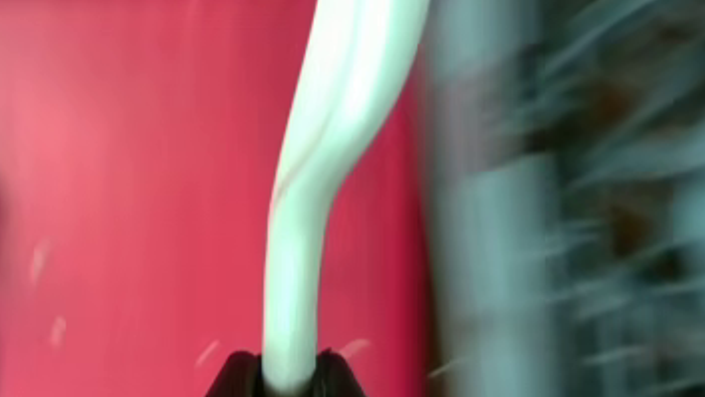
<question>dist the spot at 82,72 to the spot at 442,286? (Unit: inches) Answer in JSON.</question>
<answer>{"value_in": 7.4}</answer>
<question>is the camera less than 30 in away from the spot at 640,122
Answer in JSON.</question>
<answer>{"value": true}</answer>
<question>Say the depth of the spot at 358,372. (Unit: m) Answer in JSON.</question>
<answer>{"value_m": 0.289}</answer>
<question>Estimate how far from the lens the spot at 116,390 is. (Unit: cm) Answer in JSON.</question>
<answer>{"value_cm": 29.2}</answer>
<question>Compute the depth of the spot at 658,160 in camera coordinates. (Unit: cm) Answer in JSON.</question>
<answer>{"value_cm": 26.9}</answer>
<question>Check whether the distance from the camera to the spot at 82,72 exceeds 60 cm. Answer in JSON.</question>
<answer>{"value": false}</answer>
